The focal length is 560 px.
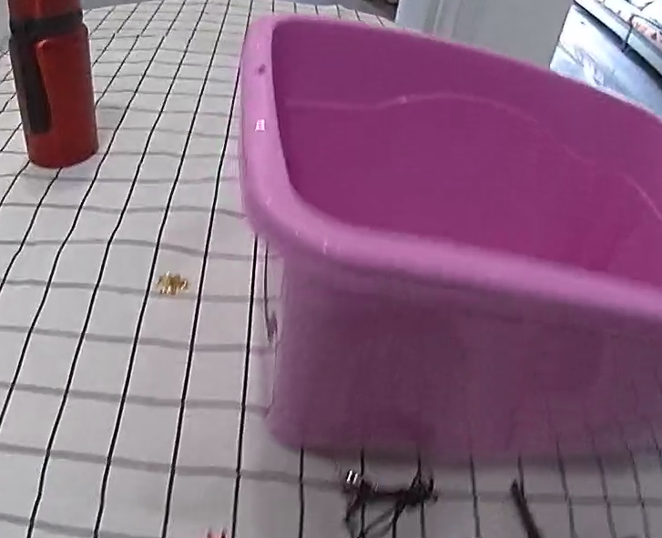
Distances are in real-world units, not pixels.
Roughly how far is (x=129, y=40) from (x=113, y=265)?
0.488 metres

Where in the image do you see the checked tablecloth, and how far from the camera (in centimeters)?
(55, 362), 33.6 centimeters

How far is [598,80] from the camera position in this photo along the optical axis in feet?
12.447

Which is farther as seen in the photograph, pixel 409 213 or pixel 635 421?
pixel 409 213

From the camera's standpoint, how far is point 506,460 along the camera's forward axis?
0.357 meters

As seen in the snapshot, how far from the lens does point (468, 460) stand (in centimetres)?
35.1

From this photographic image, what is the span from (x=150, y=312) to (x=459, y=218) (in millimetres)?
264

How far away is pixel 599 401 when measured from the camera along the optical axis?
0.293m

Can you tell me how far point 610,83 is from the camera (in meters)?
3.851

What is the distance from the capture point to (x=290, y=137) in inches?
15.81

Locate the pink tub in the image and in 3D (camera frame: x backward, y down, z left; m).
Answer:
(481,254), at (-0.196, -0.007, -0.054)

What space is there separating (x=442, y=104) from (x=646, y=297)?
24.1 centimetres

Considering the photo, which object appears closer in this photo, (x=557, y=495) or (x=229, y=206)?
(x=557, y=495)

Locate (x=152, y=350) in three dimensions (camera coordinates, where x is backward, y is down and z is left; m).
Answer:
(-0.359, 0.054, 0.119)

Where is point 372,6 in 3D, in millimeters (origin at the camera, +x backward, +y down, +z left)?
(-3546, -1800, -356)

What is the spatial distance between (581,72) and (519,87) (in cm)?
408.8

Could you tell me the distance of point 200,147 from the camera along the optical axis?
0.546 meters

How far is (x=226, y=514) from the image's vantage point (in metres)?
0.288

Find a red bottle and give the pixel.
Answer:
(52,71)

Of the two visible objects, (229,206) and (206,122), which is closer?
(229,206)
